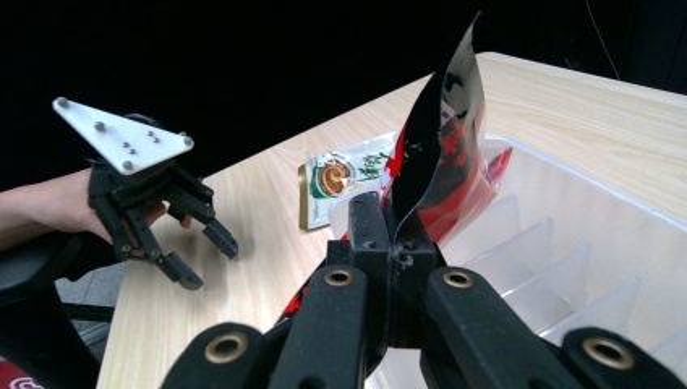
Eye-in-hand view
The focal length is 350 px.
(1) Estimate the extra distance from the camera to the surface at [29, 208] compared with the bin @ [585, 235]. Measure in cm. Round it. Reply in plain English.
Solution: Roughly 13 cm.
(2) In this picture, how far from the camera is the surface at [674, 237] in cm? Round it. Reply in plain English.
Solution: It's 15 cm away.
(3) Depth-wise, the surface at [179, 326] or the surface at [115, 276]: which comes first? Reply in plain English.
Solution: The surface at [179, 326], it seems.
(4) How far is the surface at [167, 226] from where the picture was taken in cm? Round it. Reply in plain English.
Solution: Maybe 45 cm.
(5) What's the distance to the surface at [315, 252] from the camera position in cm? Round it. Reply in plain English.
Solution: 33 cm.
(6) what is distance of the surface at [527, 133] to the camera
Measure in cm. Round it. Reply in plain English.
Solution: Estimated at 38 cm.
(7) Straight-line distance, the surface at [315, 252] to the bin @ [585, 235] in cm? Round it. Reply in plain English.
Solution: 21 cm
